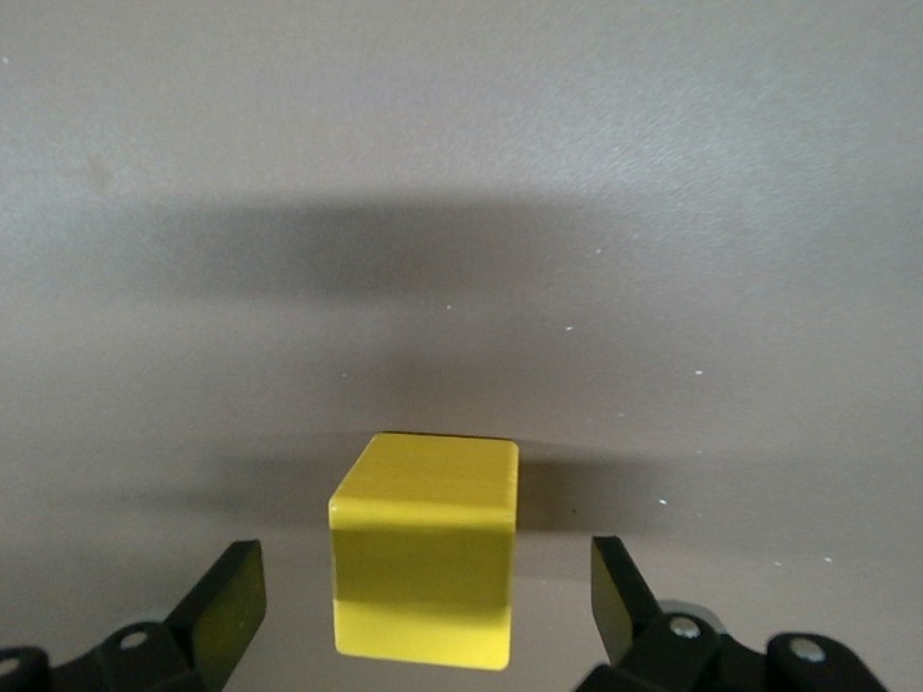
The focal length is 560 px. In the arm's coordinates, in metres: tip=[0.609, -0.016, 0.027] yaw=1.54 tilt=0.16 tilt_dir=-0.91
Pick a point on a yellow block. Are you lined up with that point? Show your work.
Yellow block: at (424, 505)
Going straight down, the gripper lands at: (428, 551)
Gap right in the image ~ 0.000 m
Gap up in the image ~ 0.019 m
Image right, in the arm's axes = (cos(yaw), sin(yaw)) = (cos(1.54), sin(1.54)) = (0.031, 1.000)
Image up, in the arm's axes = (-sin(yaw), cos(yaw)) = (-1.000, 0.031)
Move = gap right * image right + gap up * image up = 0.000 * (0.031, 1.000) + 0.019 * (-1.000, 0.031) = (-0.019, 0.001) m
New position = tip + move = (0.609, -0.016) + (-0.019, 0.001) = (0.590, -0.015) m
Distance to move = sqrt((-0.019)**2 + 0.001**2) = 0.019 m
Lined up (within 0.02 m)? 0.019 < 0.02, so yes
